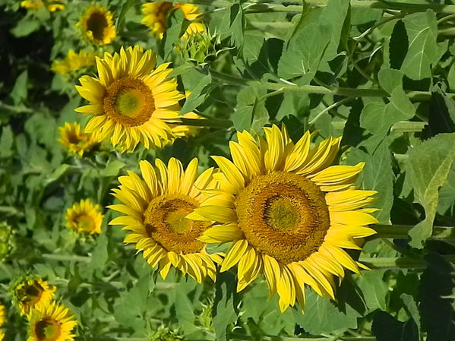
<question>I'm wondering how far the large sunflower located at x=286, y=213 is from the green leaf located at x=421, y=45. (in inches) Round it. Reply in plain English.</question>
<answer>Somewhere around 11 in.</answer>
<question>Quick one: depth of the surface at x=270, y=264 in inches? Round it. Reply in plain English.</question>
<answer>The depth is 38 in.</answer>
<question>In this image, is the sunflower center disc located at x=283, y=216 over 30 in away from the camera? True or false?</question>
<answer>True.</answer>
<question>Please verify whether the lens is less than 20 in from the large sunflower located at x=286, y=213. True or false?</question>
<answer>False.</answer>
<question>how far away is the sunflower center disc located at x=283, y=216 from the surface at x=415, y=52
(in inches) Round it. Reply in plain English.</question>
<answer>About 11 in.</answer>
